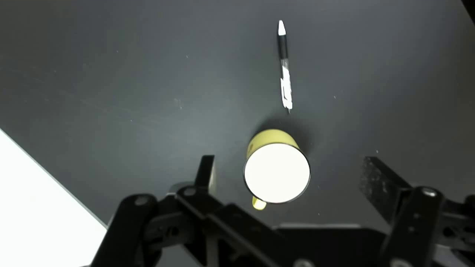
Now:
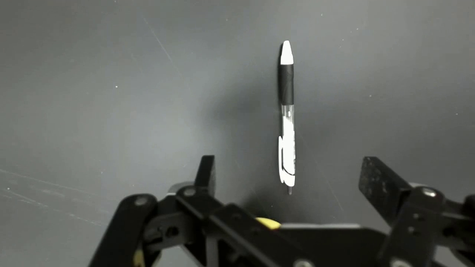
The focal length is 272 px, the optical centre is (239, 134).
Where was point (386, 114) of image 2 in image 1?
[345, 60]
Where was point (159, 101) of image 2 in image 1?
[211, 64]
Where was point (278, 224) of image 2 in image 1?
[284, 132]
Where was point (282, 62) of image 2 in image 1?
[279, 33]
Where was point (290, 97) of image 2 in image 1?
[286, 55]
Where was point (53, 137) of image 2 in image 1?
[153, 89]
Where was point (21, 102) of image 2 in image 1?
[136, 71]
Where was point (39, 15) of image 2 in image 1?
[144, 21]
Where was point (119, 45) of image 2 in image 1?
[187, 34]
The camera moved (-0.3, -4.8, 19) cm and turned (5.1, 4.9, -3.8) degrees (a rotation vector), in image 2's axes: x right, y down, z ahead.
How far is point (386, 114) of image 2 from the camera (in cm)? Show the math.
Match in image 1: (345, 60)
Lens distortion: small
Without the rotation = (345, 60) rotated by (-5.1, -4.9, 3.8) degrees = (321, 93)
Shift in x = 321 - 386 = -65 px
Pixels from centre = 321 - 239 = 82 px
Depth = (focal length × move right - pixels from centre × move ahead) / shift = (272 × (-0.3) - 82 × 19) / (-65) = (-81.6 - 1558) / (-65) = -1639.6 / (-65) = 25.2 cm
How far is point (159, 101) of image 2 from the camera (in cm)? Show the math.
Match in image 1: (211, 64)
Lens distortion: small
Without the rotation = (211, 64) rotated by (-5.1, -4.9, 3.8) degrees = (192, 86)
Shift in x = 192 - 159 = 33 px
Pixels from centre = 192 - 239 = -47 px
Depth = (focal length × move right - pixels from centre × move ahead) / shift = (272 × (-0.3) - (-47) × 19) / 33 = (-81.6 - (-893)) / 33 = 811.4 / 33 = 24.6 cm
